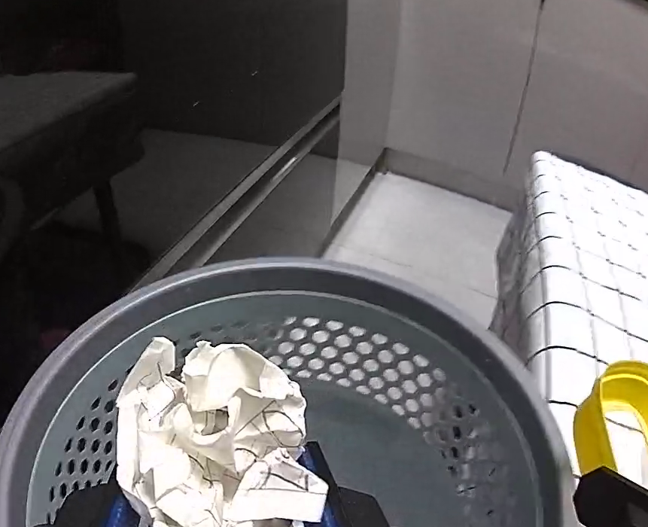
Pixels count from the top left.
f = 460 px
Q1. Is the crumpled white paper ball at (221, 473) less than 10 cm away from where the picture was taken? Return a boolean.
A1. true

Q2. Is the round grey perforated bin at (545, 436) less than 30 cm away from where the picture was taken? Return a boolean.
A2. true

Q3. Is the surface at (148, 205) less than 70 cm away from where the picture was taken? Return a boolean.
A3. true

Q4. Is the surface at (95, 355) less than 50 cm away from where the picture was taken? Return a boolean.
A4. true

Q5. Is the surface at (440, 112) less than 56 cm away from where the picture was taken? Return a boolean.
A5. false

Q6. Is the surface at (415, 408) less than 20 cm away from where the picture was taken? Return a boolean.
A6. false

